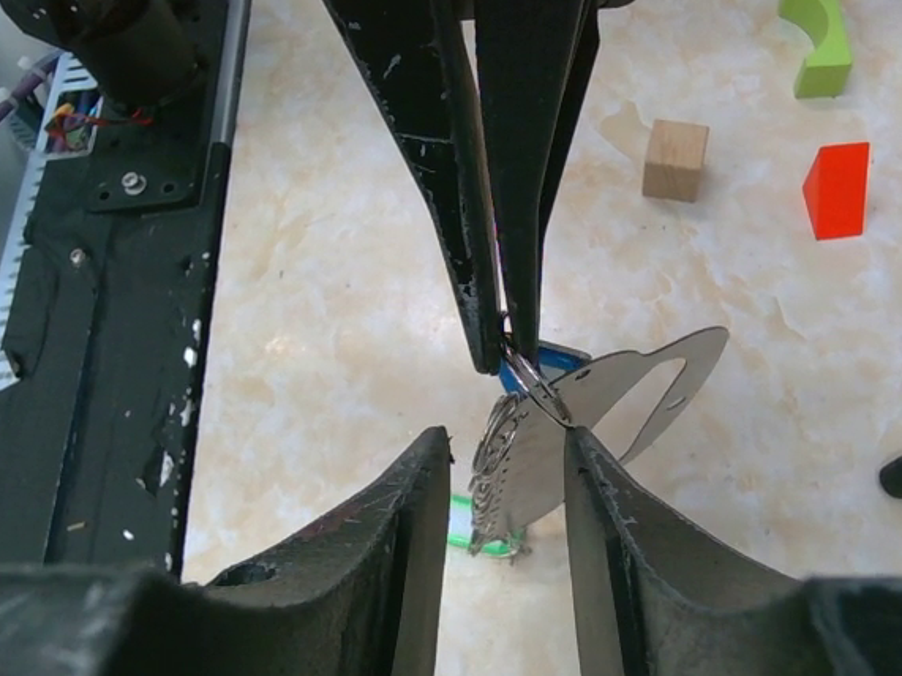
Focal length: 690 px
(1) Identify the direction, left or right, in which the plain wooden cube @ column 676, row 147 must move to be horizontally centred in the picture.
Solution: Left.
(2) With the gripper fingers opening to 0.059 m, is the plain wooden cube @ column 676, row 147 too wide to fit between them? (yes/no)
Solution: No.
